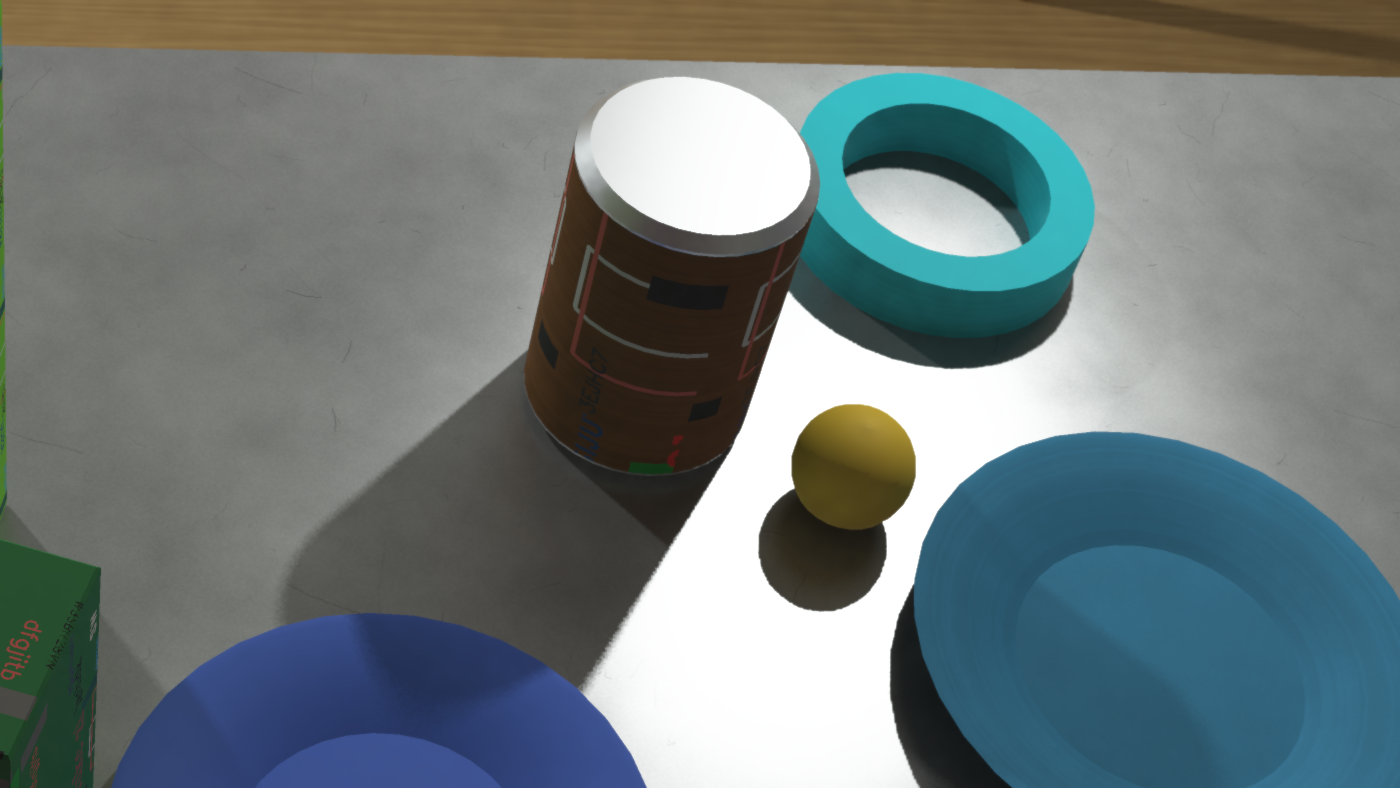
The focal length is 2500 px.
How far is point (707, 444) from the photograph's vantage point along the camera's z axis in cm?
78.9

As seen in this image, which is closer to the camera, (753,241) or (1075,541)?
(753,241)

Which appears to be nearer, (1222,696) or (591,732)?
(591,732)

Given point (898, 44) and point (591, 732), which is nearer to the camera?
point (591, 732)

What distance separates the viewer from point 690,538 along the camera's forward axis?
783mm

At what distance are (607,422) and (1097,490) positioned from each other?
0.165 metres

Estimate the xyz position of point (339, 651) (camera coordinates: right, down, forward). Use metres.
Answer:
(-0.103, 0.073, 0.713)

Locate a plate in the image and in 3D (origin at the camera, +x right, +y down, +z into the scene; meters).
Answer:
[1156, 623], at (0.145, 0.073, 0.793)

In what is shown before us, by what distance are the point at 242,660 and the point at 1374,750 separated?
0.342 metres

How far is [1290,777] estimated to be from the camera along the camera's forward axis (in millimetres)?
760

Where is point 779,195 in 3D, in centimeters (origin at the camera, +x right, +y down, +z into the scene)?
(2.3, -5.8, 73.1)

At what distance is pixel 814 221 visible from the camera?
86.0 cm

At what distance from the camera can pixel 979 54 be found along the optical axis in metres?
2.000

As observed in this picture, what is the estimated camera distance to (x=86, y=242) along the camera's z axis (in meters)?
0.812

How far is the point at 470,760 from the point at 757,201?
0.592 ft

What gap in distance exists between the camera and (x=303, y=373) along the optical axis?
0.795m

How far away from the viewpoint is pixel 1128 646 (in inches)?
30.87

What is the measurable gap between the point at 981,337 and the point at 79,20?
112.9cm
